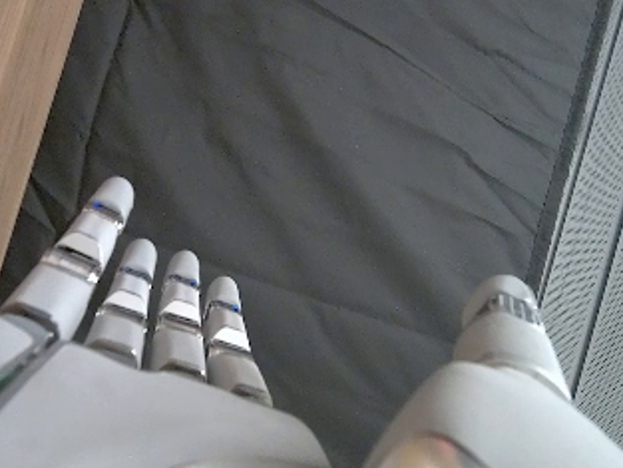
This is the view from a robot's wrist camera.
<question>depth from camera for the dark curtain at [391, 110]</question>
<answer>739 mm, roughly.</answer>
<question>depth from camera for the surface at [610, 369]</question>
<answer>1487 mm, roughly.</answer>
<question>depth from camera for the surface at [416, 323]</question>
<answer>754 mm, roughly.</answer>
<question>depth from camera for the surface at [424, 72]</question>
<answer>769 mm, roughly.</answer>
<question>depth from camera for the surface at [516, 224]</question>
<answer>847 mm, roughly.</answer>
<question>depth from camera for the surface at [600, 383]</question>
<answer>1492 mm, roughly.</answer>
